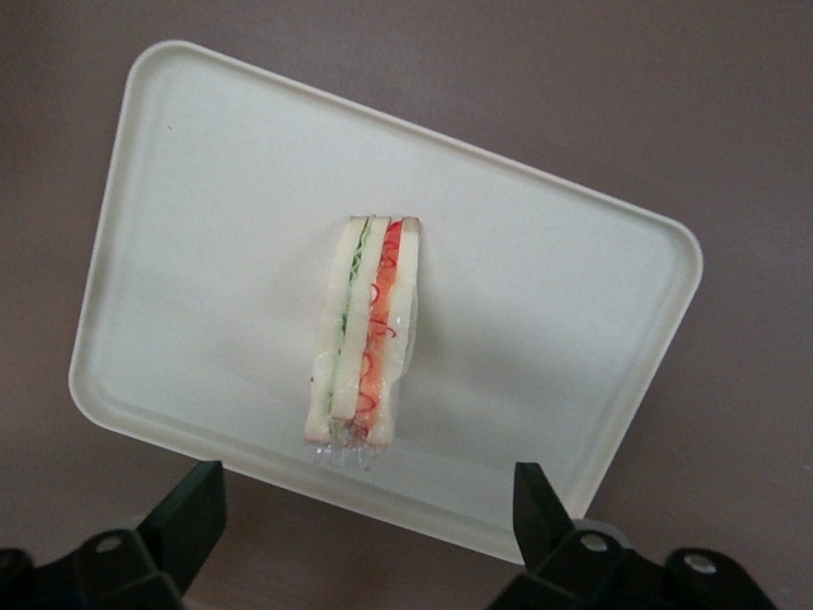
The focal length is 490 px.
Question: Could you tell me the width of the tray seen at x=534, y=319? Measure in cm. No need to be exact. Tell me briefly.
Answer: The estimated width of the tray seen at x=534, y=319 is 27 cm.

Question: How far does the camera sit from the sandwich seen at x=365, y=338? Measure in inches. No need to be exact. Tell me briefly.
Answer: The sandwich seen at x=365, y=338 appears at a camera distance of 11 in.

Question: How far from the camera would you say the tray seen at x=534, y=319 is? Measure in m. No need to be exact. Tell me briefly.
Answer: The camera is separated from the tray seen at x=534, y=319 by 0.33 m.

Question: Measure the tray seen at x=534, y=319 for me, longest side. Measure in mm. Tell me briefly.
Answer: The maximum extent of the tray seen at x=534, y=319 is roughly 381 mm.

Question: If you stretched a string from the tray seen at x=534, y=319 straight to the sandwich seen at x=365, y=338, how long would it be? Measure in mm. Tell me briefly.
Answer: Going straight from the tray seen at x=534, y=319 to the sandwich seen at x=365, y=338 covers 120 mm.

